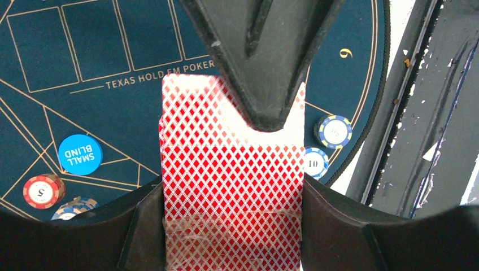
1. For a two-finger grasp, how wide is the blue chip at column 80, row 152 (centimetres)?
5.2 centimetres
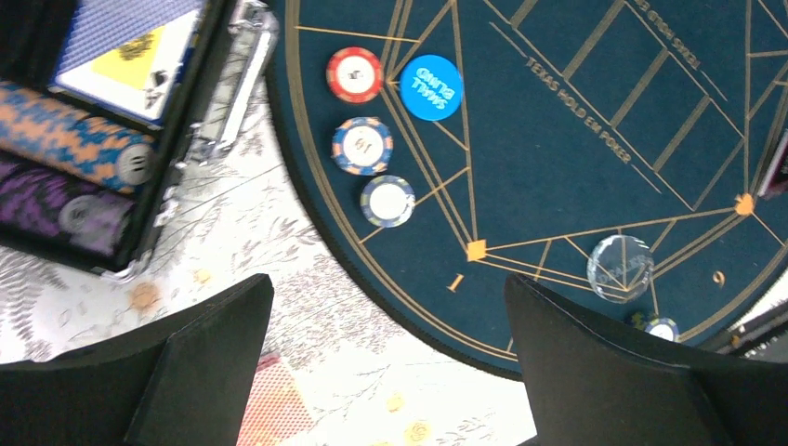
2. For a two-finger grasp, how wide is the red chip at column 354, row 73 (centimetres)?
4.1 centimetres
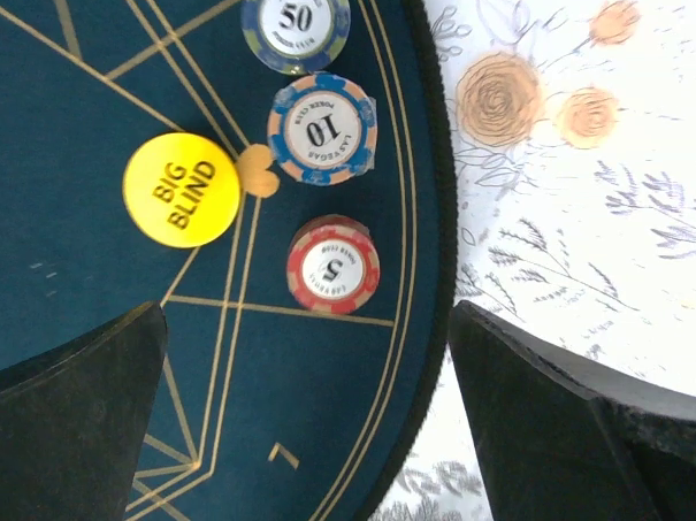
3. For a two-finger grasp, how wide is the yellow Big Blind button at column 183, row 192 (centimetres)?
5.1 centimetres
